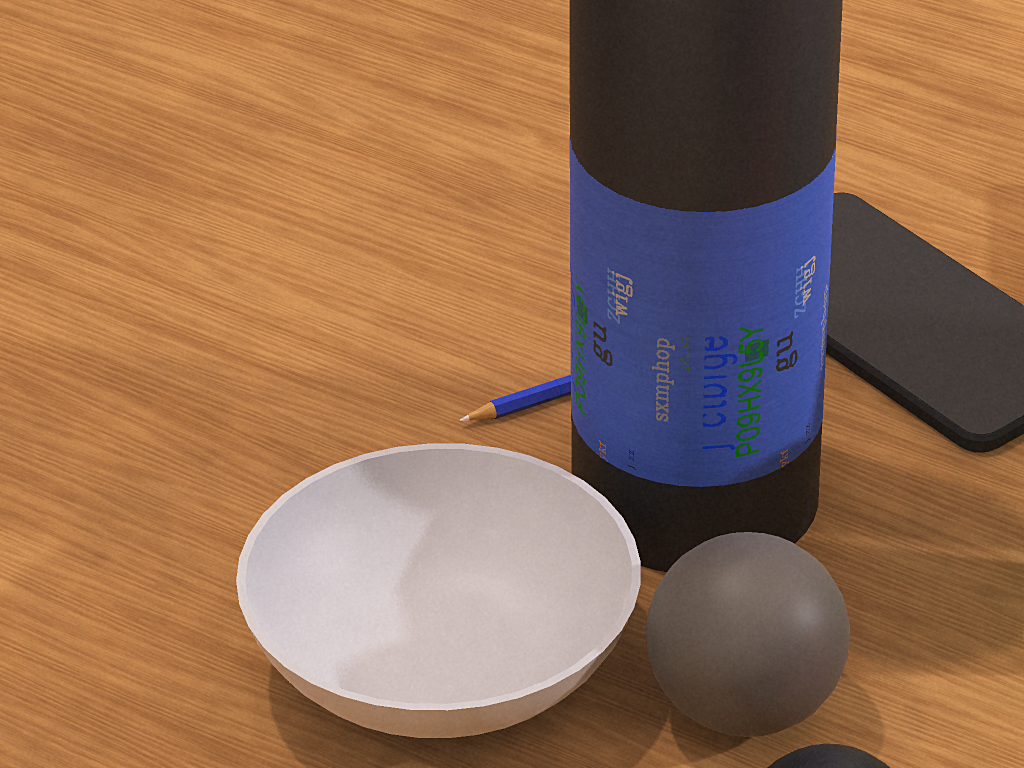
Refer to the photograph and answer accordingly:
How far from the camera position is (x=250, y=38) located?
158.0 cm

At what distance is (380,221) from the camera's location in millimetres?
1477

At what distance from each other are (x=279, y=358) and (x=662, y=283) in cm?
22.2

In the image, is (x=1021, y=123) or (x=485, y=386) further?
(x=1021, y=123)

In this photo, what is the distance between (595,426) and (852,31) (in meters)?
0.35

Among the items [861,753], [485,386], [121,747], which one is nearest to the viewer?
[861,753]

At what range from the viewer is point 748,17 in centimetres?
117.0

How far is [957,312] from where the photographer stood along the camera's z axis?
141.2cm

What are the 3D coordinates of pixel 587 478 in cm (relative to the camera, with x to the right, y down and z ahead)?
(2.6, 3.3, 131.3)

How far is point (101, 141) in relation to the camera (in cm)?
152.2

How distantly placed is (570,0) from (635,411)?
14.8cm

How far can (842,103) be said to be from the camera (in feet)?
5.04

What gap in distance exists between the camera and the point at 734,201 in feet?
3.98

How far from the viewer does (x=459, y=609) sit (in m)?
1.29

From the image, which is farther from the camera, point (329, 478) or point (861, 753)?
point (329, 478)

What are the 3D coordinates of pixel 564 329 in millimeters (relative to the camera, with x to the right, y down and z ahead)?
(20, -21, 1421)

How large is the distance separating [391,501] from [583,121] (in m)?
0.16

